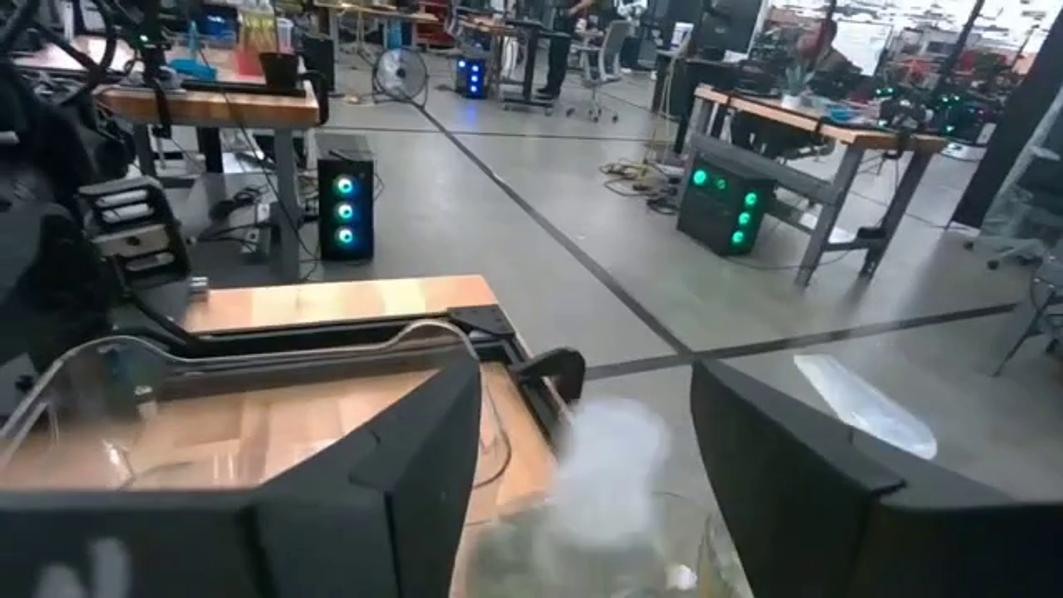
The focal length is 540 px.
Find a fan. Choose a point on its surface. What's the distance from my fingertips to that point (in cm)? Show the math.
Where the fingertips would meet: pixel (581, 386), depth ≈ 10.9 cm
Fan: pixel (401, 72), depth ≈ 595.6 cm
Forward = object depth − fingertip depth = 595.6 − 10.9 = 584.7 cm
Right of the fingertips ≈ -143.0 cm
Down from the fingertips ≈ -248.9 cm
Distance = √(forward² + right² + down²) = √(584.7² + (-143.0)² + (-248.9)²) = 651.4 cm
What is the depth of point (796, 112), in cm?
294.3
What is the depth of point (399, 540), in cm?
6.1
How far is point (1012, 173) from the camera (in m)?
3.763
